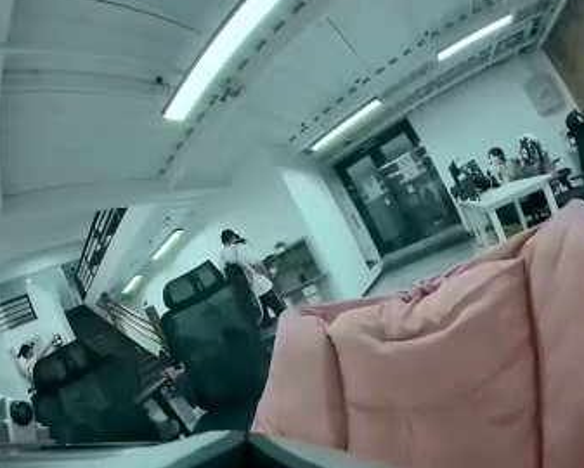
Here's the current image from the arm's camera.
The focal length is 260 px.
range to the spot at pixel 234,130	3514 mm.
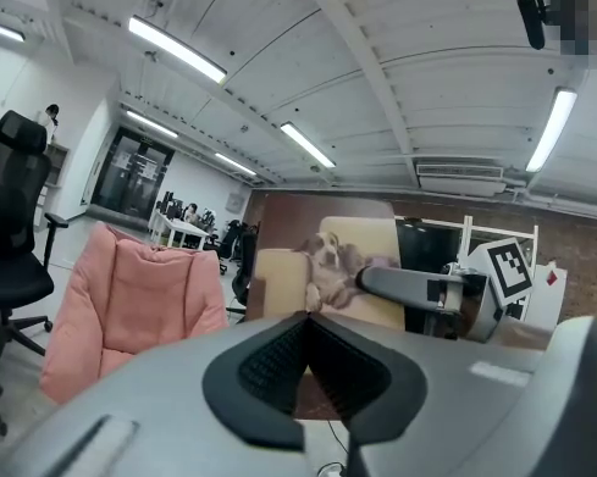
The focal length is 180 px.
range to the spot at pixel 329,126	2636 mm.
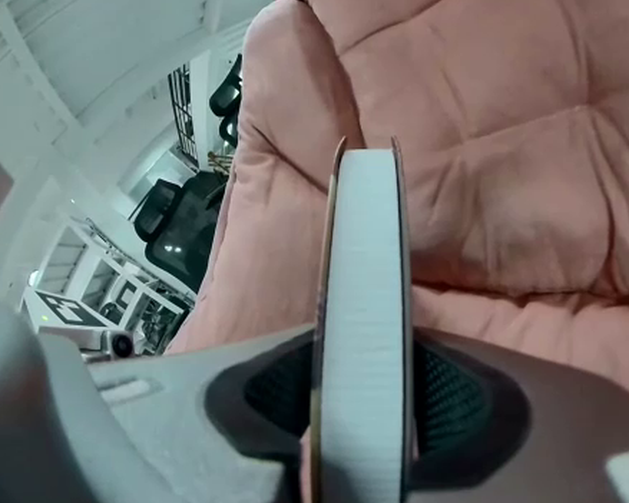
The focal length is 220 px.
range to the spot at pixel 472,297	182 mm.
